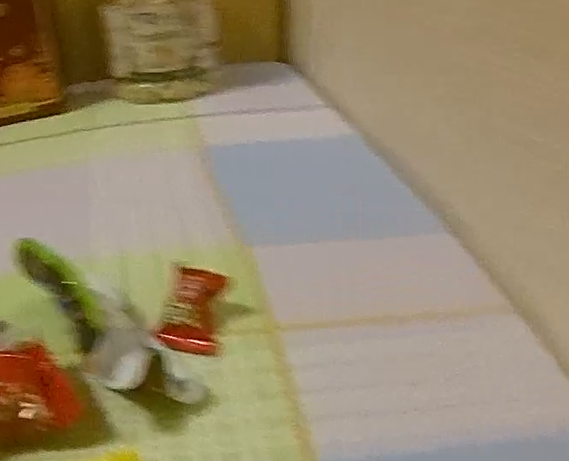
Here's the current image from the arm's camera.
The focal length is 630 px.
Input: So how far away from us is pixel x=8, y=384 in this picture?
Output: 20.8 centimeters
Input: So how far away from us is pixel x=359, y=283 in this picture?
Output: 31.0 centimeters
Input: So how far away from us is pixel x=60, y=389 in this picture?
Output: 21.6 centimeters
Input: So how far away from us is pixel x=550, y=406 in this picture?
Output: 23.7 centimeters
Input: So how far away from us is pixel x=48, y=334 in this picture?
Output: 27.4 centimeters
Input: So how far away from us is pixel x=1, y=382 in this picture?
Output: 20.7 centimeters
